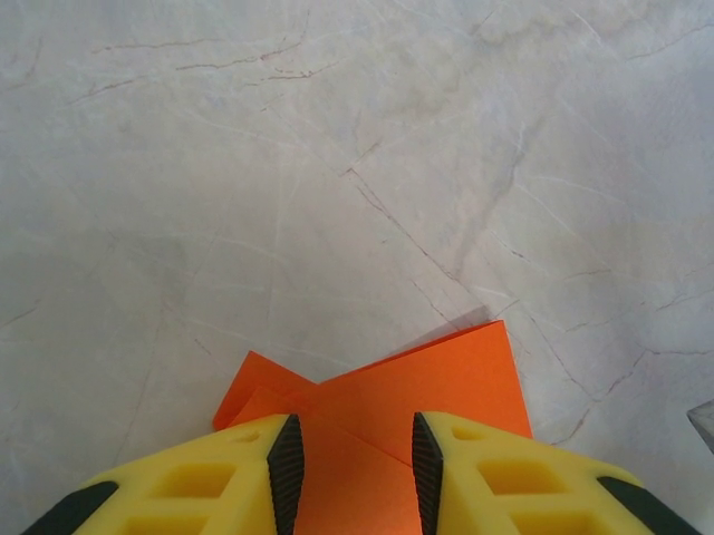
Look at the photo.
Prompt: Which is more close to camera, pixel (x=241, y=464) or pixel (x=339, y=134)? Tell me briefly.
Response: Closer: pixel (x=241, y=464)

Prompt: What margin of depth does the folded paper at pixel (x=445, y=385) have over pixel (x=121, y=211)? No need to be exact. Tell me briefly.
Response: 3 centimetres farther.

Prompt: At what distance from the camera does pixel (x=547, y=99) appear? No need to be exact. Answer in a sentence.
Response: I'd say 14 centimetres.

